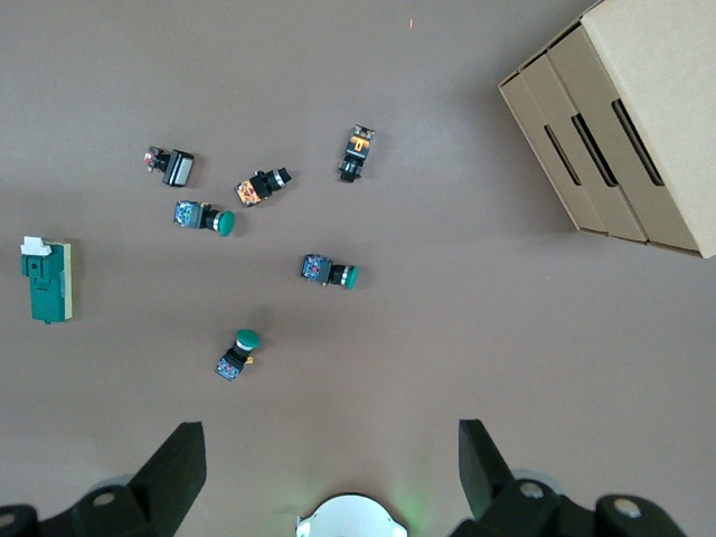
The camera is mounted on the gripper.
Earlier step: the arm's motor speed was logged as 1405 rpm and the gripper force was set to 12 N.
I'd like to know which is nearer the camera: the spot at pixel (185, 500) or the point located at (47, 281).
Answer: the spot at pixel (185, 500)
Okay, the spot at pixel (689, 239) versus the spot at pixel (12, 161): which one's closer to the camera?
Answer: the spot at pixel (689, 239)
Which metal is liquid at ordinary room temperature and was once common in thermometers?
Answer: Mercury.
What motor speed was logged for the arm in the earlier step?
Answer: The logged motor speed was 1405 rpm.
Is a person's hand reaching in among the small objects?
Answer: No, no hand is visible.
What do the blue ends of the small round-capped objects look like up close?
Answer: They have a busy, mottled blue pattern with bits of other colours.
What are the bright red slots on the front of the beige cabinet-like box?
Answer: The slots are black, not red.
